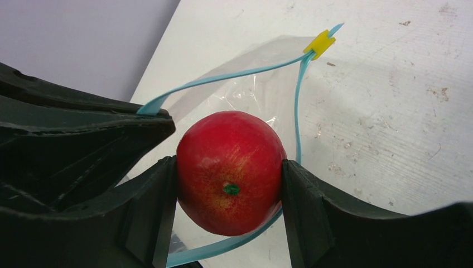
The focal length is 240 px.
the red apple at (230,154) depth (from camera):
12.5 centimetres.
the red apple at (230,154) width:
5.6 centimetres.
